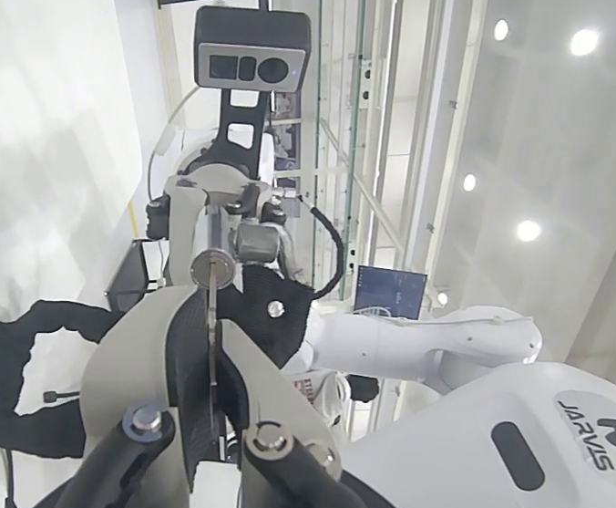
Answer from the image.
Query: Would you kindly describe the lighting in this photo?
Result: The scene is brightly lit, with several round lights glowing on the ceiling and some very pale, washed-out areas.
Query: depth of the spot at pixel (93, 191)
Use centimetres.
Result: 46 centimetres
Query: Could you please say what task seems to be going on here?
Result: A gripper seems to be holding or lining up a thin metal piece near a metal cylinder, though the exact task isn't clear.
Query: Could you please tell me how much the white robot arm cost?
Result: I'm sorry, but the photo doesn't show what the robot arm cost.
